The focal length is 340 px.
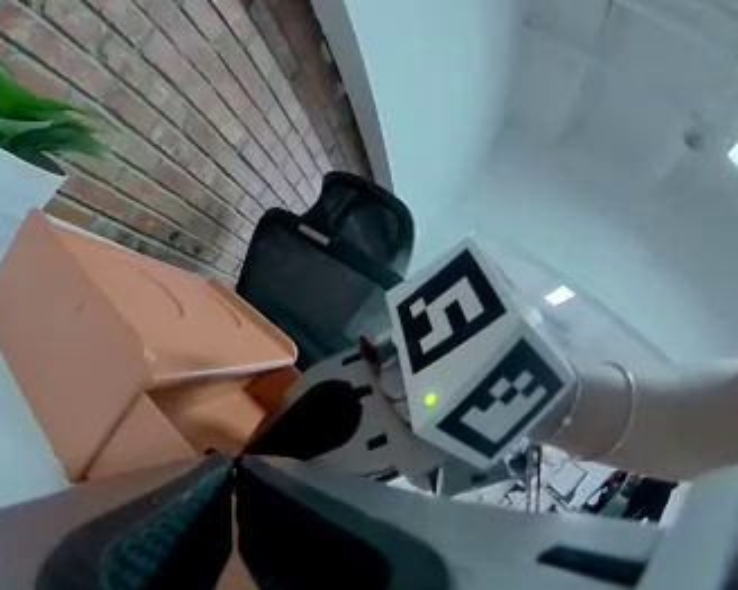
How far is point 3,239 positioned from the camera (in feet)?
0.472

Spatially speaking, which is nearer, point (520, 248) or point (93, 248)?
point (93, 248)

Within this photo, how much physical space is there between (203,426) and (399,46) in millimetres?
1090

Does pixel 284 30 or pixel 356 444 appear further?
pixel 284 30

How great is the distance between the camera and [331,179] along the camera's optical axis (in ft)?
2.656

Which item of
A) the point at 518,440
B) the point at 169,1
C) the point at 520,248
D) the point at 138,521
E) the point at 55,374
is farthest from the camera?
the point at 520,248

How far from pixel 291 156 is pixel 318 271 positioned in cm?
44.8

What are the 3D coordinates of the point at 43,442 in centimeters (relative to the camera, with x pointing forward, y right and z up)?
(10.7, -15.2, -7.9)

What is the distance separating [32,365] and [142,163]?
0.600 meters

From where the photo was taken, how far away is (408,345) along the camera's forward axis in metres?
0.181

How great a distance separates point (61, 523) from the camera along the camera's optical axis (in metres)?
0.043

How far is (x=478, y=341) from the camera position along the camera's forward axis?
153 mm

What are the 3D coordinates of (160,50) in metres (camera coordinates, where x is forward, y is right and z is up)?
(0.450, -0.337, 0.457)

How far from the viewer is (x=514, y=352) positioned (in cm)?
14.7

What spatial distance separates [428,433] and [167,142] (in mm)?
713

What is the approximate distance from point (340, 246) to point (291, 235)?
0.137 meters

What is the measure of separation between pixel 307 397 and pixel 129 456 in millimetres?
136

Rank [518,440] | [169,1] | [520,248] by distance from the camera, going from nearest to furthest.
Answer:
1. [518,440]
2. [169,1]
3. [520,248]

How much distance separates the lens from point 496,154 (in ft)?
9.695

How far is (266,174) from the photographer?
0.924 metres

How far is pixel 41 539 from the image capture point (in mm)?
36

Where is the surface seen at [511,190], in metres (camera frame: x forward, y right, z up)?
(2.888, 1.214, 0.837)

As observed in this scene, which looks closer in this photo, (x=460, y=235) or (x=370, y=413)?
(x=370, y=413)
